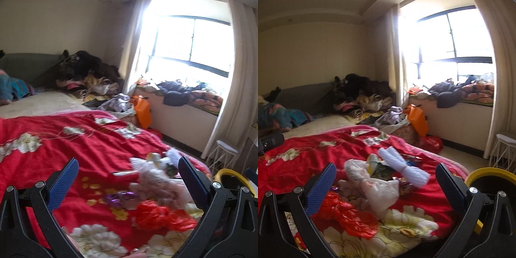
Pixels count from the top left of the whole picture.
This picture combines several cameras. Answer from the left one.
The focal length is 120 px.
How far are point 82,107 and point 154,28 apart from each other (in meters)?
2.510

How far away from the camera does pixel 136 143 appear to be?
519mm

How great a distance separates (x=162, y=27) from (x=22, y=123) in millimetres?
3112

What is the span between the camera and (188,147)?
163.2cm

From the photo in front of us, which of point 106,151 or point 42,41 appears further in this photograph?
point 42,41

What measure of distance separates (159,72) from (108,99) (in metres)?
1.312

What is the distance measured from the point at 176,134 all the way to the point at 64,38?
259.4cm

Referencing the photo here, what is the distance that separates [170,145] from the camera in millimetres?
1804

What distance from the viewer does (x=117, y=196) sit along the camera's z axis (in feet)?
0.810

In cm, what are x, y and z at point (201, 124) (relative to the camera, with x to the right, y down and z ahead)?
(97.6, -5.8, 144.8)

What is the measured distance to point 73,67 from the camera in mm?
1414

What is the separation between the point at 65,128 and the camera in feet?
1.646

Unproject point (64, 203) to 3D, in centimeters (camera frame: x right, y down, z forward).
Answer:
(-14.0, 16.3, 20.2)

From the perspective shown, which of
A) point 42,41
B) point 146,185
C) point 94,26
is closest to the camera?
point 146,185

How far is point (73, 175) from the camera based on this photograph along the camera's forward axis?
9.6 cm

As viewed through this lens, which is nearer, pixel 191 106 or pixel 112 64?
pixel 191 106

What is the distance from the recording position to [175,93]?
5.137ft
